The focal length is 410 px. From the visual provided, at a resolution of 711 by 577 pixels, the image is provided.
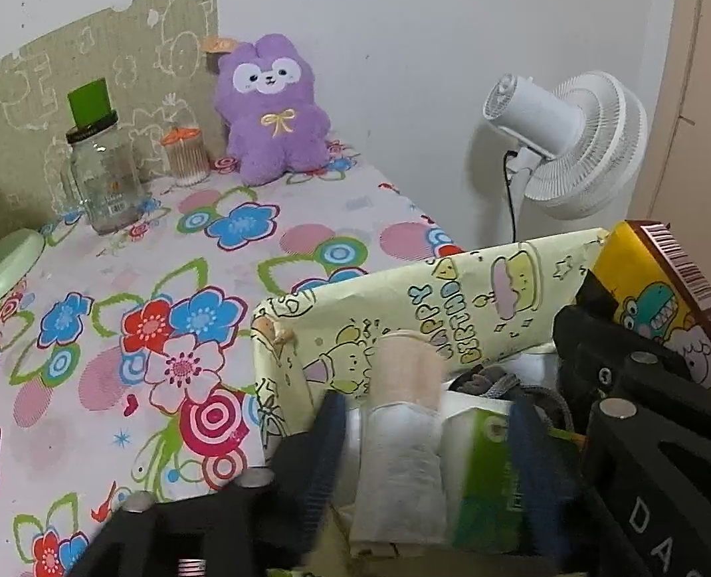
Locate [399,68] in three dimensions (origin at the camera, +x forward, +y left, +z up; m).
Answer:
(0.611, -0.060, 0.367)

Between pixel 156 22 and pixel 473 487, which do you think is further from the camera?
pixel 156 22

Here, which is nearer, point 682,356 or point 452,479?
point 682,356

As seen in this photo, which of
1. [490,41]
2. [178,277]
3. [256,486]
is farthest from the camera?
[490,41]

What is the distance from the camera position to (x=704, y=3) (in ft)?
1.67

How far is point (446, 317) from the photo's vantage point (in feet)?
0.65

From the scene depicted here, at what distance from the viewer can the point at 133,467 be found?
8.60 inches

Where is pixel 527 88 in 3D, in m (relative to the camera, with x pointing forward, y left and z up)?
(0.534, -0.252, 0.312)

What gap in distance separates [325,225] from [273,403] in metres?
0.29

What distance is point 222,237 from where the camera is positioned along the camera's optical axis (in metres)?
0.41

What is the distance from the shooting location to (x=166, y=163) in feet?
1.86

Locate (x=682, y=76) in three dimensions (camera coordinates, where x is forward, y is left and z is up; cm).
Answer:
(67.5, -78.6, 55.1)

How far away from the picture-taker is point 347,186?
1.535ft

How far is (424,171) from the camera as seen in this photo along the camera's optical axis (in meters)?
0.76

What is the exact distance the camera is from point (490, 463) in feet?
0.40

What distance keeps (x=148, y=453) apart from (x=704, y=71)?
1.21m

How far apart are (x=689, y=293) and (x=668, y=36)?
3.650 feet

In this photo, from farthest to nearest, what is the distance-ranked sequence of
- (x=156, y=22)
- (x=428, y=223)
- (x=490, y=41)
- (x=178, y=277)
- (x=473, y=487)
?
1. (x=490, y=41)
2. (x=156, y=22)
3. (x=428, y=223)
4. (x=178, y=277)
5. (x=473, y=487)

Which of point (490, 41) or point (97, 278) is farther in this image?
point (490, 41)

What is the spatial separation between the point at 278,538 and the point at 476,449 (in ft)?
0.27

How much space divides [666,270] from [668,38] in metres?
1.11

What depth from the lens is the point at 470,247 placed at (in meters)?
0.92

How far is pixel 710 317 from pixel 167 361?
316 mm
